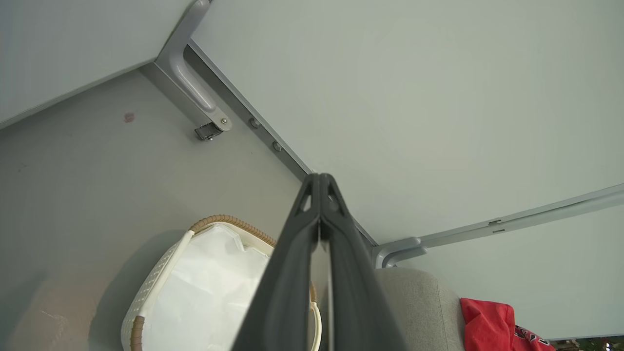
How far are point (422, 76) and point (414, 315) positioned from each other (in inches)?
20.86

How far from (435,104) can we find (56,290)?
772 millimetres

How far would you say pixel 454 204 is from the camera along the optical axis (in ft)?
2.405

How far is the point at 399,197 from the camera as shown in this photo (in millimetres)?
765

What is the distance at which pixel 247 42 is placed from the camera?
1.853 ft

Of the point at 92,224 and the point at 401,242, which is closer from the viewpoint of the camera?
the point at 92,224

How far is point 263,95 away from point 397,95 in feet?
1.136

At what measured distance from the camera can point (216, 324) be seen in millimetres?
407

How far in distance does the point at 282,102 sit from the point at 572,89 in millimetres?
644

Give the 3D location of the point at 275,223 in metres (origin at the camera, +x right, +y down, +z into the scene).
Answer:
(-0.105, 0.159, 0.678)

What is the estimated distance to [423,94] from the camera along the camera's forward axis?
0.549 metres

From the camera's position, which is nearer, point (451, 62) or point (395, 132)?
point (451, 62)

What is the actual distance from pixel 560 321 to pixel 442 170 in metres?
1.121

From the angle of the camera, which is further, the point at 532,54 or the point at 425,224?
the point at 425,224

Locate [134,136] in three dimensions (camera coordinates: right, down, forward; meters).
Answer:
(-0.365, -0.063, 0.479)

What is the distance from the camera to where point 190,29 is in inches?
17.61

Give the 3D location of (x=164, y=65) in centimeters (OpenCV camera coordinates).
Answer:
(-31.4, -21.6, 49.3)

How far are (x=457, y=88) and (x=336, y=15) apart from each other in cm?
30.9

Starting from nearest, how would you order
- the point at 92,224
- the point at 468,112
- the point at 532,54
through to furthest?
the point at 92,224 → the point at 532,54 → the point at 468,112

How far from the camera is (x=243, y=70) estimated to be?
61.4cm

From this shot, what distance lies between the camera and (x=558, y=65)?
17.40 inches

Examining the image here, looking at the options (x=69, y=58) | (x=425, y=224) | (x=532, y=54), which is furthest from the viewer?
(x=425, y=224)

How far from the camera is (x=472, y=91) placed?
1.699 ft
